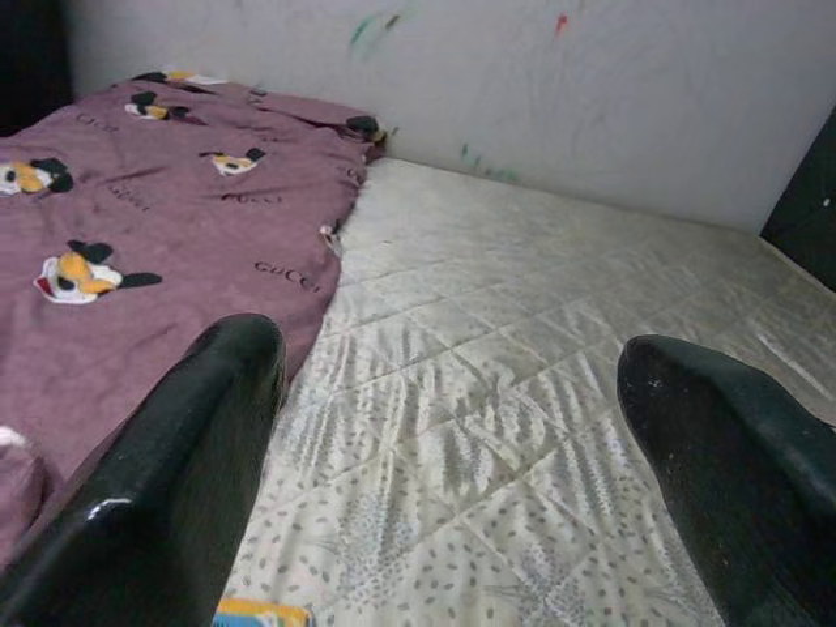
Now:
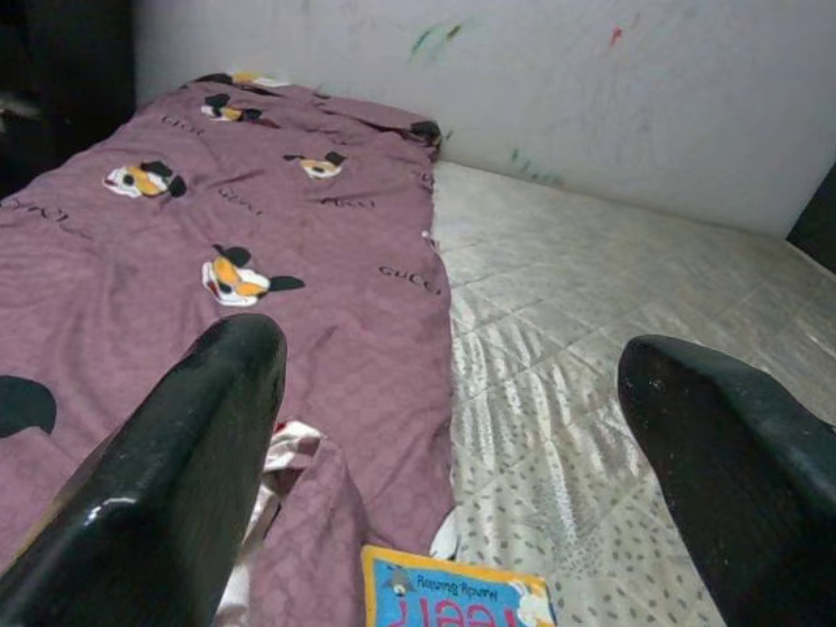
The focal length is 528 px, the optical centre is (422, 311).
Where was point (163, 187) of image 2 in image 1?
[48, 183]
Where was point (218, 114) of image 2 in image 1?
[143, 112]
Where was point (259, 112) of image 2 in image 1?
[186, 110]
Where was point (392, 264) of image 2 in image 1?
[271, 260]
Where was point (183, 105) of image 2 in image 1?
[108, 103]
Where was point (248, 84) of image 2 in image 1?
[182, 82]
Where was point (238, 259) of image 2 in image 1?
[96, 255]
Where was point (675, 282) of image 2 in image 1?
[614, 280]
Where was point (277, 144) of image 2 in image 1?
[197, 141]
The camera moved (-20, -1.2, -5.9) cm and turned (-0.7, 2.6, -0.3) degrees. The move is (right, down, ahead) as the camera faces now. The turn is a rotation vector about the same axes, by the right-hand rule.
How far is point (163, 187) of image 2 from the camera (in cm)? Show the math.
In image 1: (48, 183)
Lens distortion: small
Without the rotation = (48, 183) rotated by (0.7, -2.6, 0.3) degrees = (10, 170)
Parallax in x = 10 - 163 = -153 px
Pixels from centre = 10 - 422 = -412 px
Depth = (focal length · move right - pixels from centre · move ahead) / parallax = (528 · (-20) - (-412) · (-5.9)) / (-153) = (-10560 - 2430.8) / (-153) = -12990.8 / (-153) = 84.9 cm
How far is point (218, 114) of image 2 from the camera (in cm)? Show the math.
In image 1: (143, 112)
Lens distortion: small
Without the rotation = (143, 112) rotated by (0.7, -2.6, 0.3) degrees = (111, 98)
Parallax in x = 111 - 218 = -107 px
Pixels from centre = 111 - 422 = -311 px
Depth = (focal length · move right - pixels from centre · move ahead) / parallax = (528 · (-20) - (-311) · (-5.9)) / (-107) = (-10560 - 1834.9) / (-107) = -12394.9 / (-107) = 115.8 cm
